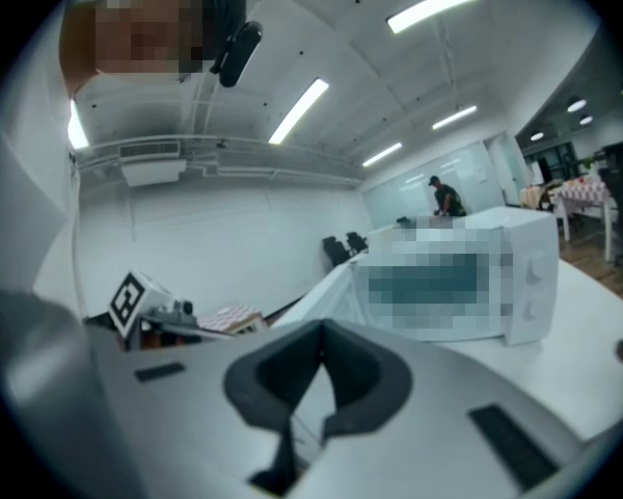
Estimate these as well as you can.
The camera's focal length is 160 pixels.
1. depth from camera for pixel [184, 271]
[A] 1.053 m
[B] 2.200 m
[B] 2.200 m
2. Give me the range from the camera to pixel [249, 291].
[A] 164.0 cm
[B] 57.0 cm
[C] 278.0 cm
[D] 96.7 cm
[C] 278.0 cm
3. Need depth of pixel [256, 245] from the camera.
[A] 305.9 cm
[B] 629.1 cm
[A] 305.9 cm
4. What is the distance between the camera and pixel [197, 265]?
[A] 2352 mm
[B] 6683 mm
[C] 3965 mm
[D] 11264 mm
[A] 2352 mm
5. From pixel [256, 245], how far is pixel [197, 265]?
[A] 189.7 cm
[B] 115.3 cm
[B] 115.3 cm
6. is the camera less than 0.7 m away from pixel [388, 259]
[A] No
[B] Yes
[B] Yes
